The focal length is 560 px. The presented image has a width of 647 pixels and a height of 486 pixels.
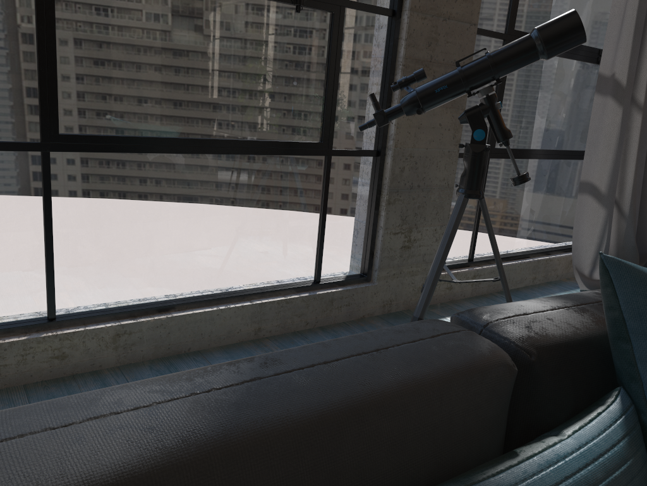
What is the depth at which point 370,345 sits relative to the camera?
0.87 metres

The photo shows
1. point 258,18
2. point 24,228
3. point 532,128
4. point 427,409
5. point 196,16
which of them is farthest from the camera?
point 532,128

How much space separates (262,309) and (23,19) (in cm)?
138

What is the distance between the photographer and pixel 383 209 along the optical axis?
271cm

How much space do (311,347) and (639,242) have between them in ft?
11.6

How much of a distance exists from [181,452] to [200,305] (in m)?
1.75

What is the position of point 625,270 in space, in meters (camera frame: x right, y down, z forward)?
(0.51, 0.05, 0.94)

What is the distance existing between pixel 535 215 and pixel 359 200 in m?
1.44

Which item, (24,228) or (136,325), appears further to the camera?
(136,325)

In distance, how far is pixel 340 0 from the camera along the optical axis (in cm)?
233

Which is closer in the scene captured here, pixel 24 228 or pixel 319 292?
pixel 24 228

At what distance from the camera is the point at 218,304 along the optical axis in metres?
2.35

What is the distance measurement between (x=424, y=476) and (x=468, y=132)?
8.16 ft

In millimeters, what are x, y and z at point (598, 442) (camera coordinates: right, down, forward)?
(416, 301, 850)

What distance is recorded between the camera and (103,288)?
209cm

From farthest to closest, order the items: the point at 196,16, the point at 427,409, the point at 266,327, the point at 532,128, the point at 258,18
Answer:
the point at 532,128 → the point at 266,327 → the point at 258,18 → the point at 196,16 → the point at 427,409

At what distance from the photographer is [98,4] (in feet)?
6.01

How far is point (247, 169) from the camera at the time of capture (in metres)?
2.30

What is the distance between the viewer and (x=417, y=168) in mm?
2748

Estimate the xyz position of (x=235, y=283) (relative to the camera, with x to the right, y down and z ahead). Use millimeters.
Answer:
(-376, 172, 2408)

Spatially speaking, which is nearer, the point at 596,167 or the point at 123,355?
the point at 123,355

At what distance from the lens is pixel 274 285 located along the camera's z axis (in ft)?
8.29

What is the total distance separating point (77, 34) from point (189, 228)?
79cm
